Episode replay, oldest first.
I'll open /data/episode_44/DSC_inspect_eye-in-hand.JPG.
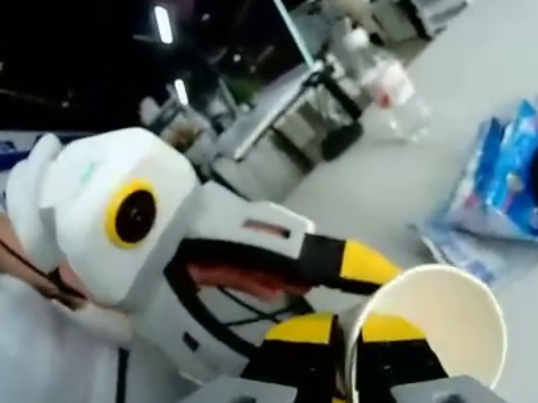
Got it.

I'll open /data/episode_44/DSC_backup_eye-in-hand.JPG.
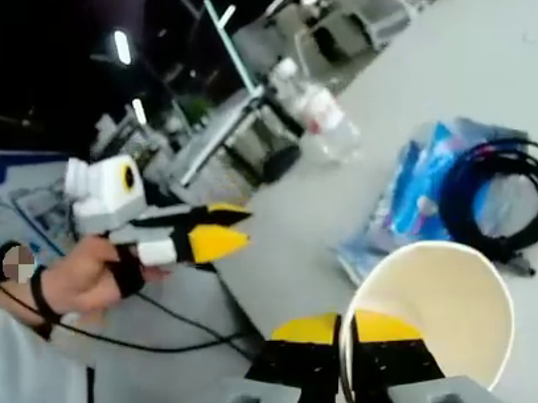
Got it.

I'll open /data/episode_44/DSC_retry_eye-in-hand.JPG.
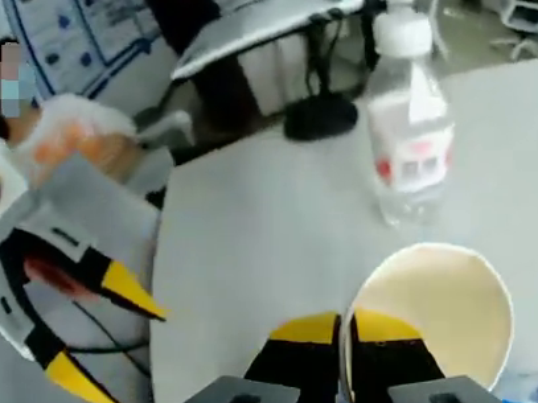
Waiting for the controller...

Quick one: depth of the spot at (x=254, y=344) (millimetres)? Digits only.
210
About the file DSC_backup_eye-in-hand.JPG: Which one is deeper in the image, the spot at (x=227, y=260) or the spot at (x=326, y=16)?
spot at (x=326, y=16)
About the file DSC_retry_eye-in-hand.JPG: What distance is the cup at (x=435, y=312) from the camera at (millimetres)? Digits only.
99
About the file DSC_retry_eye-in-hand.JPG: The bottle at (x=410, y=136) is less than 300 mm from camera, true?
yes
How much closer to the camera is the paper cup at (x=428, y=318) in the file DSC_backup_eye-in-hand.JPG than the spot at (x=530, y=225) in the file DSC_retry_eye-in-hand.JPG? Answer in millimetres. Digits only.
63
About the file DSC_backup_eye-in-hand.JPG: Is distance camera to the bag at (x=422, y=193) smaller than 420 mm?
yes
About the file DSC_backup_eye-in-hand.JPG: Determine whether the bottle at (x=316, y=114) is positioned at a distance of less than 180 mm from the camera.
no
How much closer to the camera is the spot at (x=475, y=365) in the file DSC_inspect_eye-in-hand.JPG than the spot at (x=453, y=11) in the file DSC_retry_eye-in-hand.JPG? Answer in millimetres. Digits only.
2229
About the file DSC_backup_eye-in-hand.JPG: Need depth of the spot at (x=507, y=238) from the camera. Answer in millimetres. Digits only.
143
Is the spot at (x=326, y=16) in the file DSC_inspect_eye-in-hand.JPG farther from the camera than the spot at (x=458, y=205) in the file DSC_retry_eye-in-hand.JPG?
yes
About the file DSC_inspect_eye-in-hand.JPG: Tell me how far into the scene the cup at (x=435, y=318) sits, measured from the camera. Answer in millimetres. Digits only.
102
